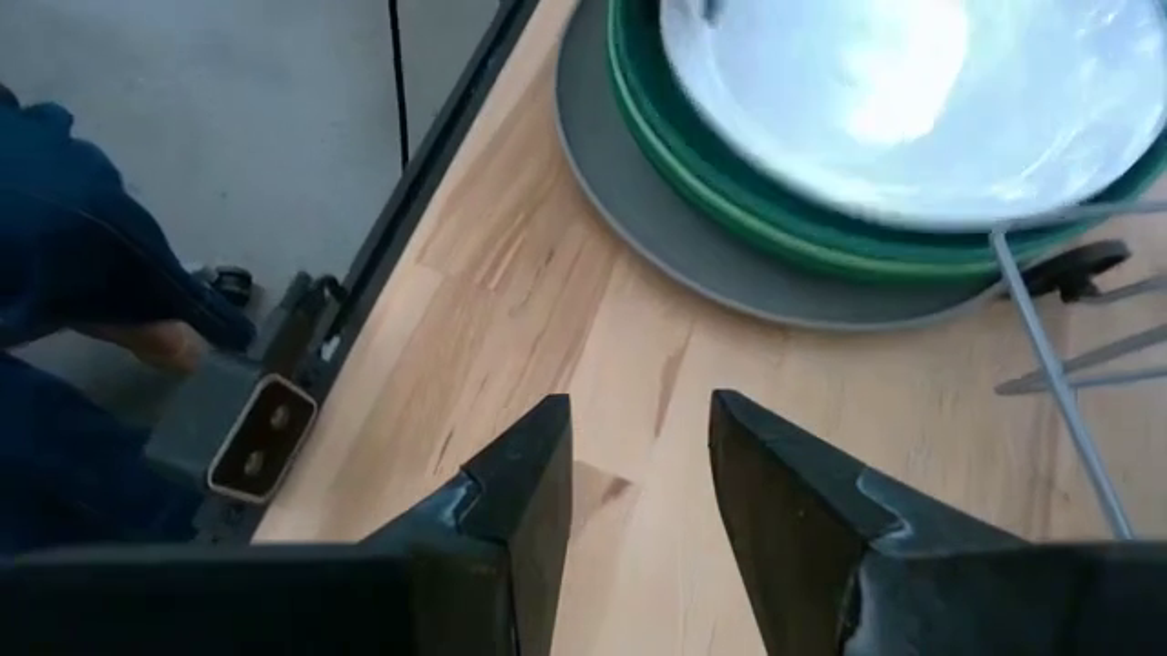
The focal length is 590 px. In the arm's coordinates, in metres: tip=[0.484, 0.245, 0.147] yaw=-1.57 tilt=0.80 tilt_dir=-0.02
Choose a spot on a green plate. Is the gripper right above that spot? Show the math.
Green plate: at (812, 235)
Spot straight below the gripper: (599, 521)
Offset right in the picture ≈ 0.083 m
Offset up in the picture ≈ 0.103 m
Picture right, in the arm's axes = (cos(yaw), sin(yaw)) = (cos(-1.57), sin(-1.57)) = (0.001, -1.000)
Picture up, in the arm's axes = (-sin(yaw), cos(yaw)) = (1.000, 0.001)
Move = offset right * picture right + offset up * picture up = 0.083 * (0.001, -1.000) + 0.103 * (1.000, 0.001) = (0.103, -0.083) m
Target = tip + move = (0.484, 0.245) + (0.103, -0.083) = (0.587, 0.162) m
Distance to move = sqrt(0.103^2 + (-0.083)^2) = 0.132 m
Lined up (within 0.02 m)? 0.132 >= 0.02, so no
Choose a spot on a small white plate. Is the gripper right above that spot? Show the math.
Small white plate: at (950, 115)
Spot straight below the gripper: (599, 521)
Offset right in the picture ≈ 0.164 m
Offset up in the picture ≈ 0.177 m
Picture right, in the arm's axes = (cos(yaw), sin(yaw)) = (cos(-1.57), sin(-1.57)) = (0.001, -1.000)
Picture up, in the arm's axes = (-sin(yaw), cos(yaw)) = (1.000, 0.001)
Move = offset right * picture right + offset up * picture up = 0.164 * (0.001, -1.000) + 0.177 * (1.000, 0.001) = (0.177, -0.164) m
Target = tip + move = (0.484, 0.245) + (0.177, -0.164) = (0.661, 0.081) m
Distance to move = sqrt(0.177^2 + (-0.164)^2) = 0.241 m
Lined up (within 0.02 m)? 0.241 >= 0.02, so no
